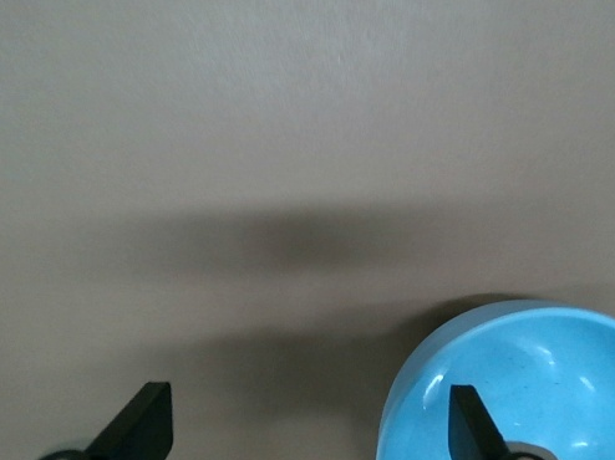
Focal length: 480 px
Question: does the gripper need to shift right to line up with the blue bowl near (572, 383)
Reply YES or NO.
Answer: YES.

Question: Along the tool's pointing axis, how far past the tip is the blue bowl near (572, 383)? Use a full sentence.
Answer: Along where the gripper points, the separation between its tips and the blue bowl near (572, 383) is 6.6 centimeters.

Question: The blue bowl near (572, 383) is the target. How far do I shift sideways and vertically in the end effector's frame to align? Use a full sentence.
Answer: The alignment correction needed for the blue bowl near (572, 383) in gripper coordinates is 12.2 centimeters to the right and 2.6 centimeters down.

